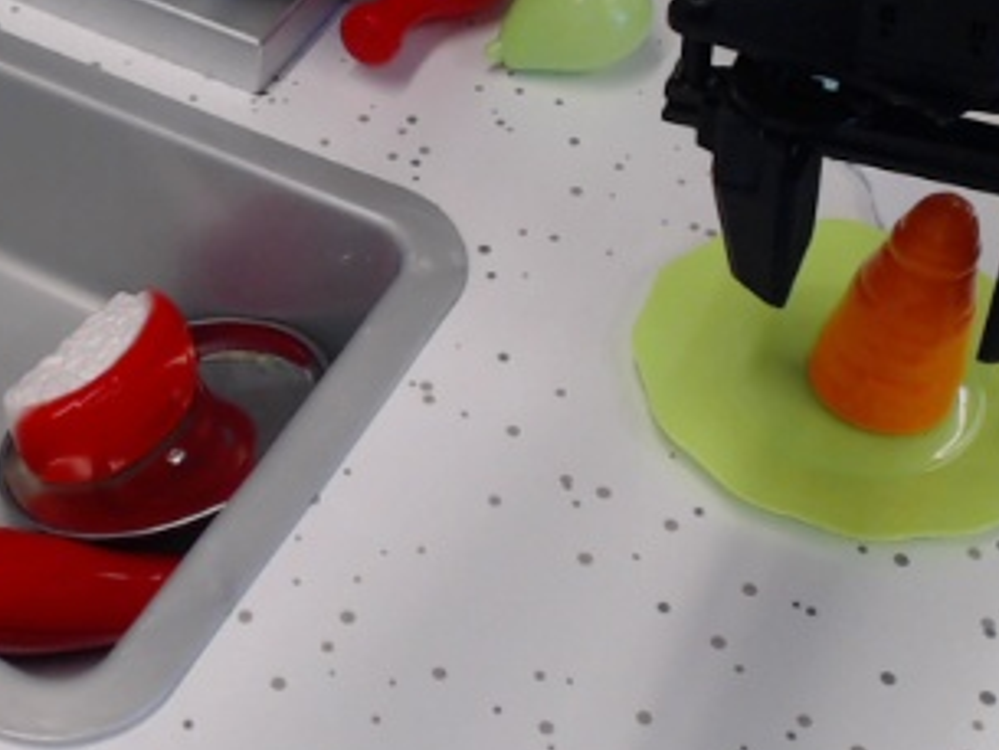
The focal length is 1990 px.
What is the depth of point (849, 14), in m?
0.393
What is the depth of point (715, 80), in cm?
41.1
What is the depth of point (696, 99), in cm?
41.0
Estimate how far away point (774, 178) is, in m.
0.403
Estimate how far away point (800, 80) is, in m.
0.408
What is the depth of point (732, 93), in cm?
40.1
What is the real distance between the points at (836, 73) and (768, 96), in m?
0.019
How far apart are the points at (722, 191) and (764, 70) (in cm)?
2.7
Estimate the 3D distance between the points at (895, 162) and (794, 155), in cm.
2.0
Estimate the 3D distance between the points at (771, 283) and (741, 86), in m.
0.048
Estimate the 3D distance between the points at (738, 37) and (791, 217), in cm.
5.3
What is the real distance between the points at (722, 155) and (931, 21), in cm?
5.4
